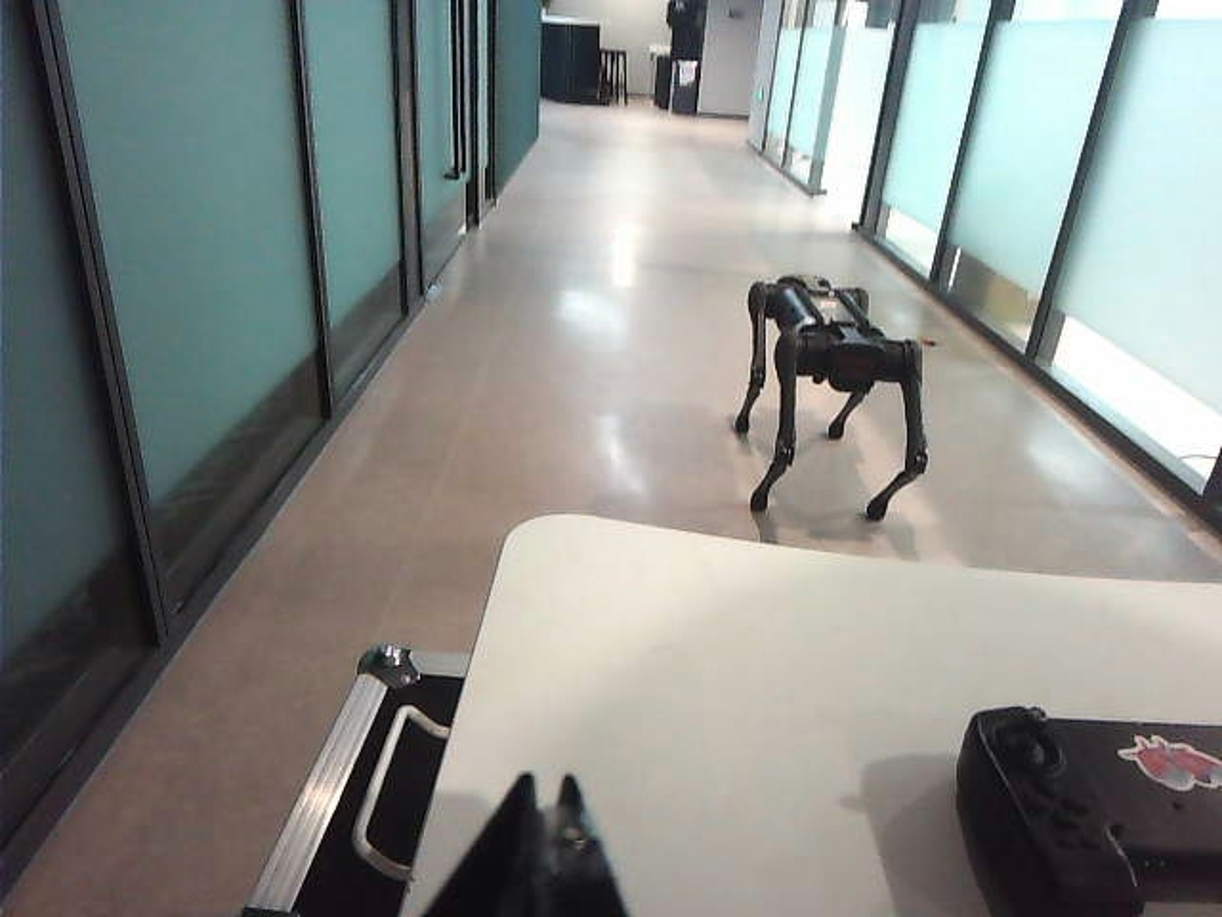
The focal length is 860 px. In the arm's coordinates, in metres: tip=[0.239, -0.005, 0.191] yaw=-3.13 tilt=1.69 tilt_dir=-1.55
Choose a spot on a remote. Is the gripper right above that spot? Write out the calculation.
Remote: at (1093, 805)
Where the gripper would land: below the image
Offset right in the image ≈ 0.209 m
Offset up in the image ≈ 0.213 m
Image right, in the arm's axes = (cos(yaw), sin(yaw)) = (cos(-3.13), sin(-3.13)) = (-1.000, -0.012)
Image up, in the arm's axes = (-sin(yaw), cos(yaw)) = (0.012, -1.000)
Move = offset right × image right + offset up × image up = 0.209 × (-1.000, -0.012) + 0.213 × (0.012, -1.000) = (-0.206, -0.216) m
Target = tip + move = (0.239, -0.005) + (-0.206, -0.216) = (0.033, -0.221) m
Distance to move = √((-0.206)² + (-0.216)²) = 0.298 m
Lined up (within 0.02 m)? 0.298 ≥ 0.02, so no
